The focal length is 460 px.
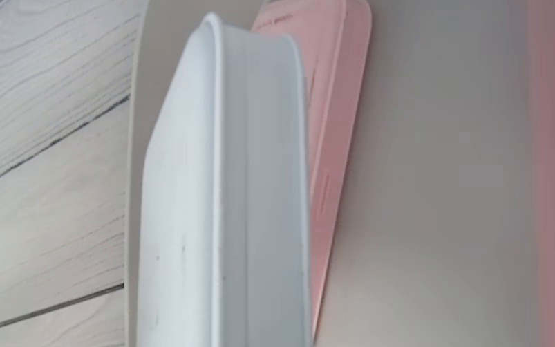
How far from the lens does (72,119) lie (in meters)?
0.504

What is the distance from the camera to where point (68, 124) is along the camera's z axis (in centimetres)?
50.2

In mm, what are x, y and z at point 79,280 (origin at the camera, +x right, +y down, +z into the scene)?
(-230, 117, 514)

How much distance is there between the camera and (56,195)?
0.501 m

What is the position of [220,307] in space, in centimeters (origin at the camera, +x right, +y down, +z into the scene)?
(-1.0, 2.3, 8.0)

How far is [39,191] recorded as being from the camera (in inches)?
19.41

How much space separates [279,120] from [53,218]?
0.476 m

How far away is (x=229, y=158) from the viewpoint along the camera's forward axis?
3.56 inches

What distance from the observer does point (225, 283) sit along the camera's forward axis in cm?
8.2

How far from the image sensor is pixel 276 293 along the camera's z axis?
8.5 cm

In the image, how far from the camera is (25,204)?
0.488 metres

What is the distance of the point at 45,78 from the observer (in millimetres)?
493

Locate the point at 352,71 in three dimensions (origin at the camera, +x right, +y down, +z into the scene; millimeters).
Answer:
(37, -45, 252)

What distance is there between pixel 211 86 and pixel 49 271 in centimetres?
48.6
